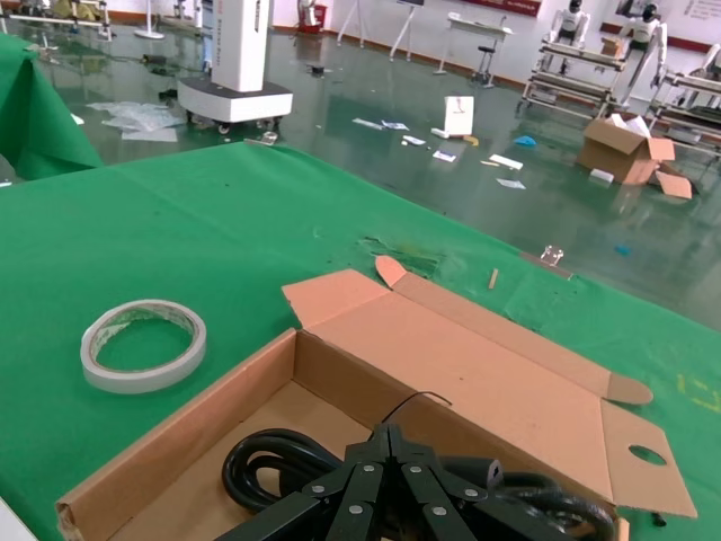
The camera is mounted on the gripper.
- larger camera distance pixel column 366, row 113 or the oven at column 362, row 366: Oven not found.
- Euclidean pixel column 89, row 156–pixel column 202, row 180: 0.7 m.
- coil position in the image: column 257, row 464
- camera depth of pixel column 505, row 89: 6.1 m.
